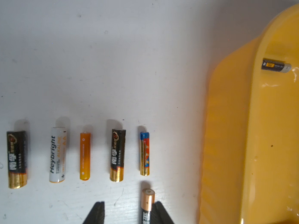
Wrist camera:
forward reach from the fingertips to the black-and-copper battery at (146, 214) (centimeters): 3.2
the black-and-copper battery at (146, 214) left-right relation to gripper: right
